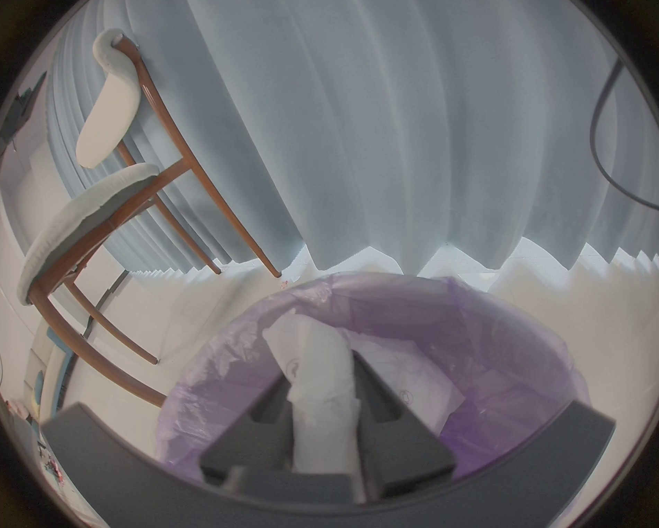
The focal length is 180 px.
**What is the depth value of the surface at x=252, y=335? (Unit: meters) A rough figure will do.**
0.10

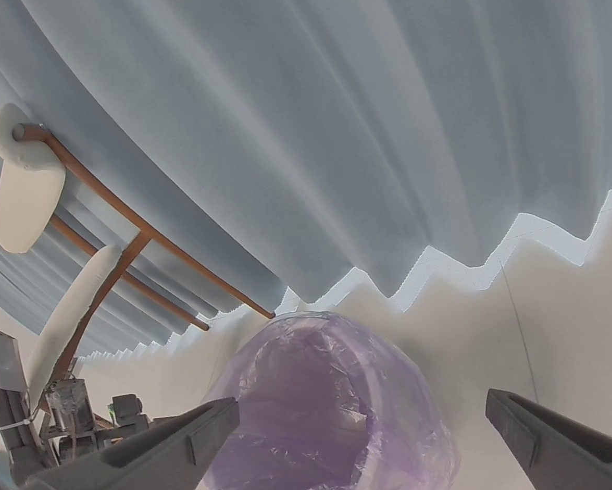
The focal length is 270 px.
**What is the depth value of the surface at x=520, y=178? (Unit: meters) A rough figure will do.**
0.36

